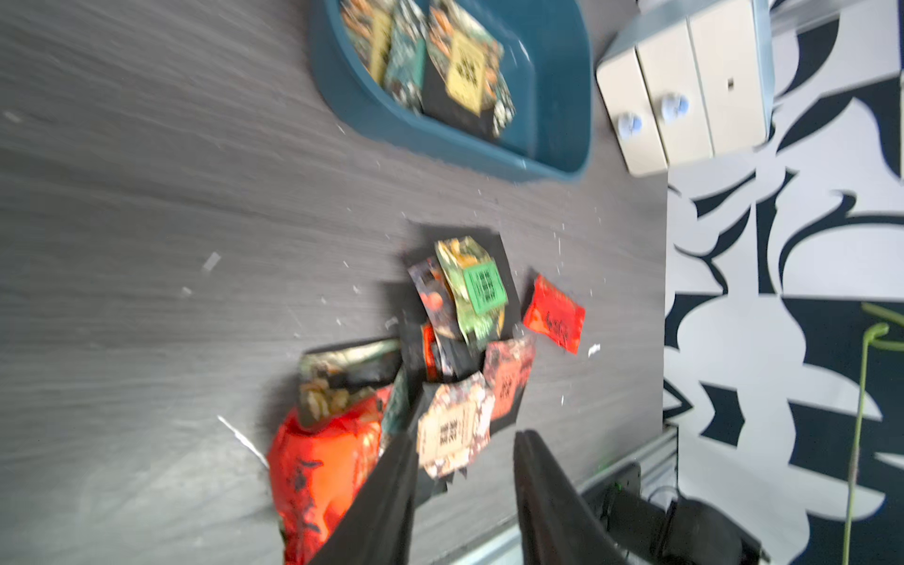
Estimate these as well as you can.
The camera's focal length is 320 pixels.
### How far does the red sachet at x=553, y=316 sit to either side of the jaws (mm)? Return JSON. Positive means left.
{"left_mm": -107}

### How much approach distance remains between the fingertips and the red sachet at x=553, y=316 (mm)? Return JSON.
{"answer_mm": 228}

